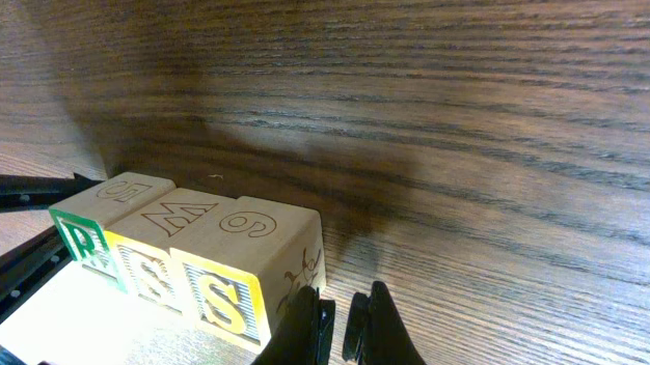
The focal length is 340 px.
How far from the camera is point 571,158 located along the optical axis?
6.6cm

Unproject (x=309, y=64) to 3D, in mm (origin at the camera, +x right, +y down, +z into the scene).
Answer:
(-4, -29, 81)

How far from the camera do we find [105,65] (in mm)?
115

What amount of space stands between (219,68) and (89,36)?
0.186 ft

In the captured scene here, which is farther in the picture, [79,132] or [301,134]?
[79,132]

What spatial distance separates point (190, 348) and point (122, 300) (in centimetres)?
5.5

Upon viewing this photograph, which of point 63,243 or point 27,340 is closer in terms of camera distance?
point 63,243

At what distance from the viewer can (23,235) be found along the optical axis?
0.235 m

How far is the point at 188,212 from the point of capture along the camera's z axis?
0.105 meters

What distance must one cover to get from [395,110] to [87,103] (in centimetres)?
12.2

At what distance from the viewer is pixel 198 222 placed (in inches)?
3.93

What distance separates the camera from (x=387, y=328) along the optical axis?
0.226 feet

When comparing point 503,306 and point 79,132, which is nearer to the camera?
point 503,306

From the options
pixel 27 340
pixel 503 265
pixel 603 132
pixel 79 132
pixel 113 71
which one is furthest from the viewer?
pixel 27 340

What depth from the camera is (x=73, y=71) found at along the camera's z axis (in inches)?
4.92

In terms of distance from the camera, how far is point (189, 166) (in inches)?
4.66

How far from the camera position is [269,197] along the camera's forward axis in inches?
4.23

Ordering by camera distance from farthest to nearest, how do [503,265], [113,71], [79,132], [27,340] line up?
[27,340], [79,132], [113,71], [503,265]

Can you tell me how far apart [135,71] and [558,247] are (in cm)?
13.0

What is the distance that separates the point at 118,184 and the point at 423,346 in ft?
0.401

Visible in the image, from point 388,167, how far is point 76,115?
133 mm

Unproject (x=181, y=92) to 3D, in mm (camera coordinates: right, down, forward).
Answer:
(-45, -28, 104)

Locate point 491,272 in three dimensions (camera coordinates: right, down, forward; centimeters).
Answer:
(4.2, 2.2, 8.4)
